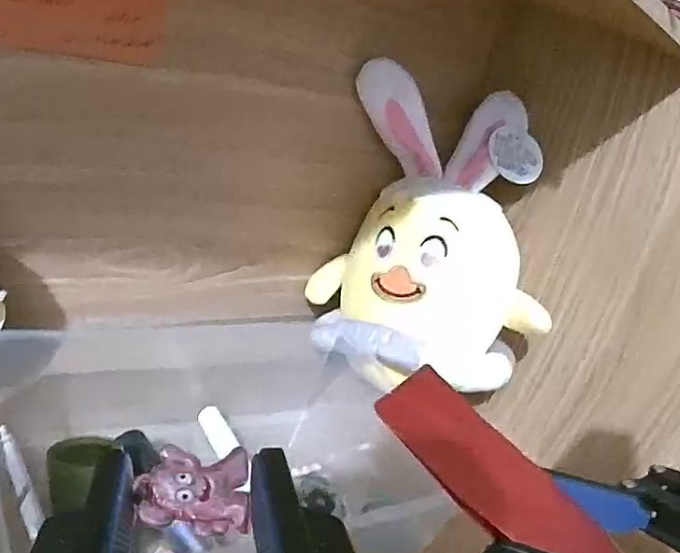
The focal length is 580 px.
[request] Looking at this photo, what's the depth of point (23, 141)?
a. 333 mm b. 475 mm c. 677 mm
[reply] a.
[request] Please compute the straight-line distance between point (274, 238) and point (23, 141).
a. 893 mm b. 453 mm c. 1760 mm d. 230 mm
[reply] d.
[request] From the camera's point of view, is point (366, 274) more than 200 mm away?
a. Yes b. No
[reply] a.
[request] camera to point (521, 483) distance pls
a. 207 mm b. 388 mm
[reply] a.
